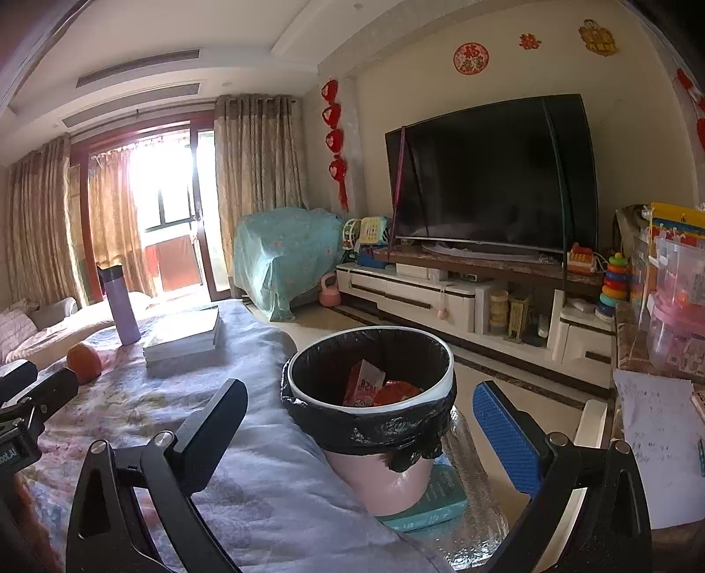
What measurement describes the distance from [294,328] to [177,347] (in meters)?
1.30

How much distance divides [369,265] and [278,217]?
0.95m

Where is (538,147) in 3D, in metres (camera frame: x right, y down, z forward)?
(0.753, -0.645, 0.813)

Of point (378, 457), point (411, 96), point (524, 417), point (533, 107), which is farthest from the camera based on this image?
point (411, 96)

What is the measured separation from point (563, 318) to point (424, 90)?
1.44 metres

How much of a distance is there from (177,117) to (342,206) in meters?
1.88

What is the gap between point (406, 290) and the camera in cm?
141.9

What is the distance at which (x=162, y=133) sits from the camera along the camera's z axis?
173.5cm

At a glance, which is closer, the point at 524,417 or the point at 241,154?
the point at 524,417

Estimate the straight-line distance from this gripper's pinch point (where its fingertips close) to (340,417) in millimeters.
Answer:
119

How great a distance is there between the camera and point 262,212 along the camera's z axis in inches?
88.95

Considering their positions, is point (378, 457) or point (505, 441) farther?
point (378, 457)

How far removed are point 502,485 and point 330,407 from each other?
641 mm

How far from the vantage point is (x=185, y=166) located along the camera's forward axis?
8.119 feet

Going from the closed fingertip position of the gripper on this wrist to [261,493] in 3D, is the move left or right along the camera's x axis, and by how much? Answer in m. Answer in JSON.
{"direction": "left", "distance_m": 0.075}

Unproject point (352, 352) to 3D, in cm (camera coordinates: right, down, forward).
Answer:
(-0.7, 7.4, 40.3)

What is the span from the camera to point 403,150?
4.498 feet

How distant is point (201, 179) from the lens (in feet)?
6.67

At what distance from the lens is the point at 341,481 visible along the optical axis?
0.20m

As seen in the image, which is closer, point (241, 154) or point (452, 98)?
point (452, 98)

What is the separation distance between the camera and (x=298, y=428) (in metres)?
0.24

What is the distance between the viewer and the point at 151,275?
2.58 m

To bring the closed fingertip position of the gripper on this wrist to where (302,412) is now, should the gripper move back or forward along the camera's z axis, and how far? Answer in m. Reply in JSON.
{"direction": "forward", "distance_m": 0.118}

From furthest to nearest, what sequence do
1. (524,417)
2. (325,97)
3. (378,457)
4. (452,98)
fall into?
(325,97) → (452,98) → (378,457) → (524,417)

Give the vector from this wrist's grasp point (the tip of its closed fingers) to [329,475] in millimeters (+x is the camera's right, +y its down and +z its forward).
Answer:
(-25, 109, 67)

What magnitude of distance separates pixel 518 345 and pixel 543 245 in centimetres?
45.3

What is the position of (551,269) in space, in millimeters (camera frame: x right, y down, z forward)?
(802, -136, 919)
